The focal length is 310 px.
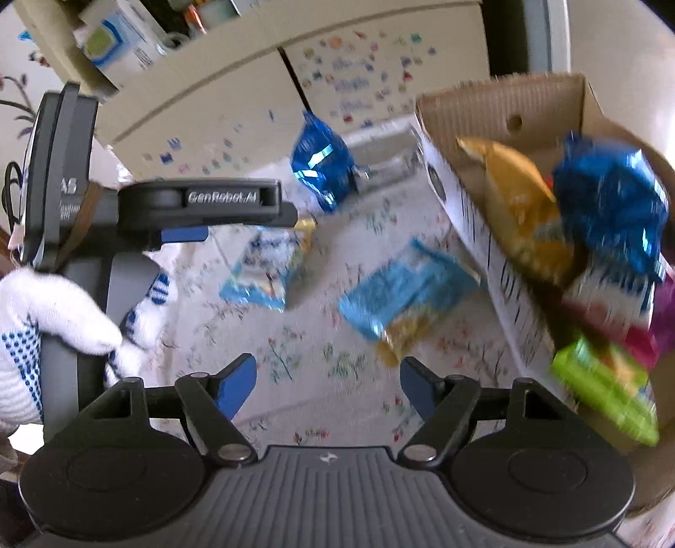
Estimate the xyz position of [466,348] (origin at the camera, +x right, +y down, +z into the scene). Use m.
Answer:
(0.086, 0.038, 0.180)

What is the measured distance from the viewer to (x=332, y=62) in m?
0.30

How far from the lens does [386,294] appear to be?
212mm

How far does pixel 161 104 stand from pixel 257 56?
5.21 inches

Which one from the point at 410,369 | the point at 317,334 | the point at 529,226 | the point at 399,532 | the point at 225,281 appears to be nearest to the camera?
the point at 399,532

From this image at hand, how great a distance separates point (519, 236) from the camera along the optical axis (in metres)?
0.14

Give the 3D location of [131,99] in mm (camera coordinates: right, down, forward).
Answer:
(-244, -235, 280)

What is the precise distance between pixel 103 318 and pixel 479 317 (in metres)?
0.22

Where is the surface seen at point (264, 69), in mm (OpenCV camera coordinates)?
(-75, -256, 298)

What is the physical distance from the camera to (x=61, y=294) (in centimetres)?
10.4

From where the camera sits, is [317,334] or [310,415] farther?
[317,334]

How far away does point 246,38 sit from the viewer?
0.859 feet

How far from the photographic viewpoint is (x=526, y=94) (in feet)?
0.64

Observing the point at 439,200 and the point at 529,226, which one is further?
the point at 439,200

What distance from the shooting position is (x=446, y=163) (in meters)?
0.19

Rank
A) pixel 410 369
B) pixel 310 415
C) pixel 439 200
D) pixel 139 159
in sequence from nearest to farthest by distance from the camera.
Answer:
pixel 410 369
pixel 310 415
pixel 439 200
pixel 139 159

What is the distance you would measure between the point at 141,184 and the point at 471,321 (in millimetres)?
203

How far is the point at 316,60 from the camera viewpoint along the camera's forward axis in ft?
0.98

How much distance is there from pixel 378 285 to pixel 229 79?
0.982 feet

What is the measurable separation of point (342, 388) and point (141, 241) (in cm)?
15.1

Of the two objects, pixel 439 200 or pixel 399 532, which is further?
pixel 439 200

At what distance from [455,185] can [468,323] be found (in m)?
0.09

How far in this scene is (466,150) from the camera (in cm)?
19.2
